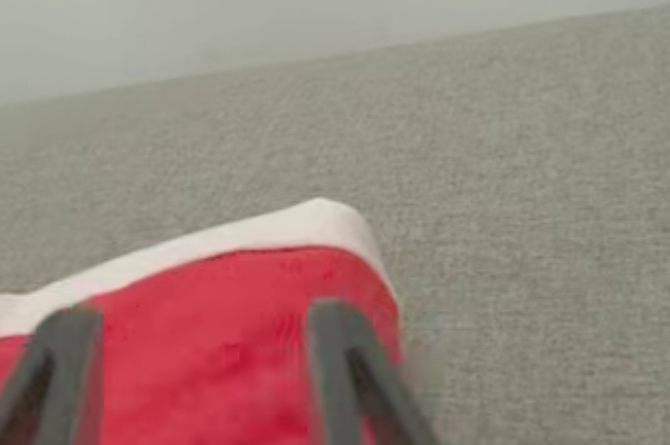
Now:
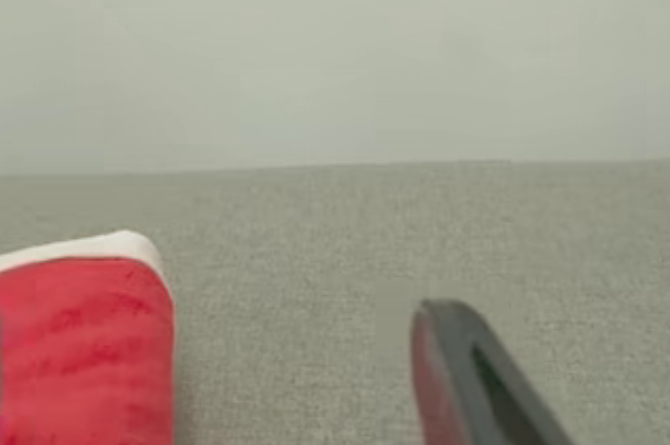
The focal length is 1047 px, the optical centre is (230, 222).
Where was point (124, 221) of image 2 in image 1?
[326, 135]
